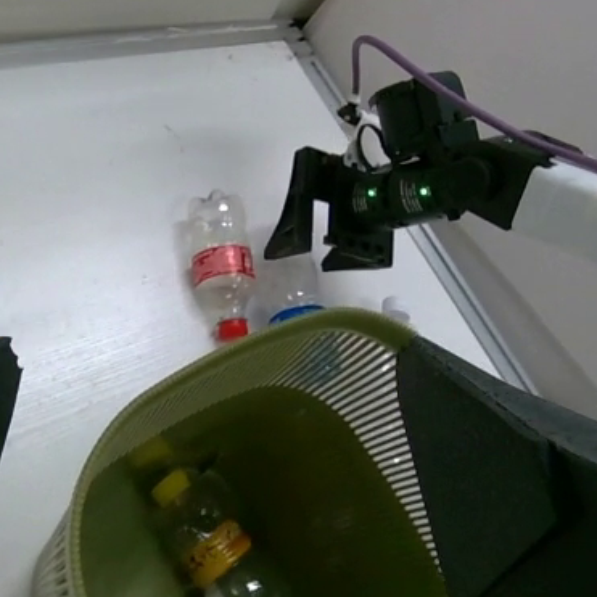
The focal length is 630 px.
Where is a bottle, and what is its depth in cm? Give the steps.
Position in the image: (219, 247)
Endpoints: (191, 266), (251, 264)
Size in pixels = sqrt((251 - 191)^2 + (266 - 264)^2) = 60 px
Real size: about 6.2 cm
Depth = focal length * real size / size in pixels = 630 * 6.2 / 60 = 65.1 cm
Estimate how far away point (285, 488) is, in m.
0.514
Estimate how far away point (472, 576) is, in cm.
10.6
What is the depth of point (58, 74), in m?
0.731
